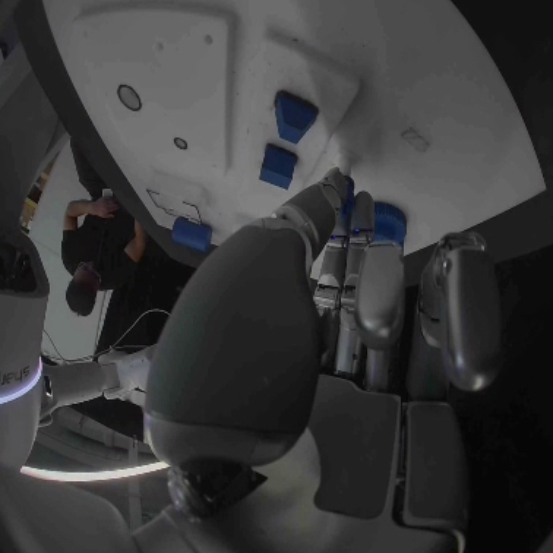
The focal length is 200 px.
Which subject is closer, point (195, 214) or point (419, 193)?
point (419, 193)

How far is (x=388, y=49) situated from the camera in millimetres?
58

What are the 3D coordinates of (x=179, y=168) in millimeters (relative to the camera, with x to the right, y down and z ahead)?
(-104, -88, 186)

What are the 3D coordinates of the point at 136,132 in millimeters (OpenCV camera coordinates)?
(-129, -100, 138)

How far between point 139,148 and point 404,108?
22.7cm

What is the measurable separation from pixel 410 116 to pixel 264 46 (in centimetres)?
8.4

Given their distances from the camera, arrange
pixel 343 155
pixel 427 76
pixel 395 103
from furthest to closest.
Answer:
pixel 343 155 > pixel 395 103 > pixel 427 76

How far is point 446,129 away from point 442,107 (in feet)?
0.047

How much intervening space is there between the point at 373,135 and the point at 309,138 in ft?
0.135

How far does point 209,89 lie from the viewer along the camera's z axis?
0.311 ft

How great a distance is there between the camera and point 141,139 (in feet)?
0.483

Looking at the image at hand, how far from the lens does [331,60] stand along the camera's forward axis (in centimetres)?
7.2

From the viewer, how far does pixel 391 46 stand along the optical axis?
0.184 feet

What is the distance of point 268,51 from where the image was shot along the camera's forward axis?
0.229ft

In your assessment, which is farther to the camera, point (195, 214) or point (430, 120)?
point (195, 214)

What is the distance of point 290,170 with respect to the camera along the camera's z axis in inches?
4.91

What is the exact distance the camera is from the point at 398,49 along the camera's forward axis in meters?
0.056

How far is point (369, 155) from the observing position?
0.386ft

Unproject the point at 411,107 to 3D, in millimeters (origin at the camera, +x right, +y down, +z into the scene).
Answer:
(72, -73, 77)

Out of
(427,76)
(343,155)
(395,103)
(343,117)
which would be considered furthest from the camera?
(343,155)

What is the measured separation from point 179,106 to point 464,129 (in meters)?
0.182

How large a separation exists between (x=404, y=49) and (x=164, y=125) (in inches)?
6.44

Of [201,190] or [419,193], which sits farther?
[201,190]
